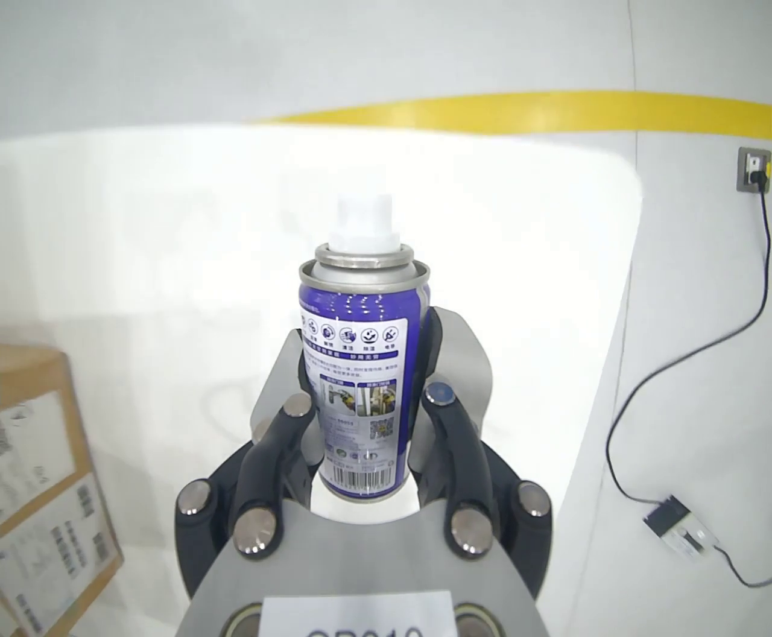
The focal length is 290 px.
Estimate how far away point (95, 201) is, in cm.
18.7
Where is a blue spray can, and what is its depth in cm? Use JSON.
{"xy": [363, 288], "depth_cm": 8.3}
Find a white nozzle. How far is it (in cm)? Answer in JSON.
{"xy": [363, 231], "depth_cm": 8.5}
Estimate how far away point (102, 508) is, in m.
0.24
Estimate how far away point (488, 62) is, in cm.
64.0
